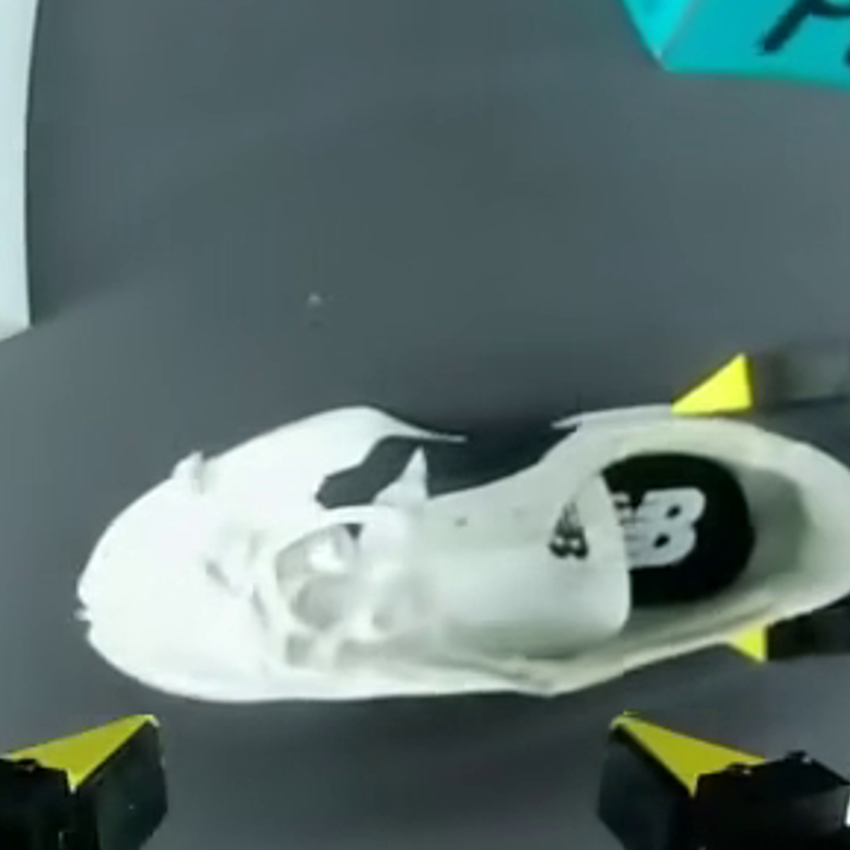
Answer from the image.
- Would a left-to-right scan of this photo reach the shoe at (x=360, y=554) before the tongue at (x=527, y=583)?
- yes
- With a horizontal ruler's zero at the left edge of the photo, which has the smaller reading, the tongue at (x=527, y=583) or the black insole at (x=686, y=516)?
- the tongue
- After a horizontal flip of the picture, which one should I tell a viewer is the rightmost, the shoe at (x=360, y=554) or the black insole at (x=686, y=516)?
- the shoe
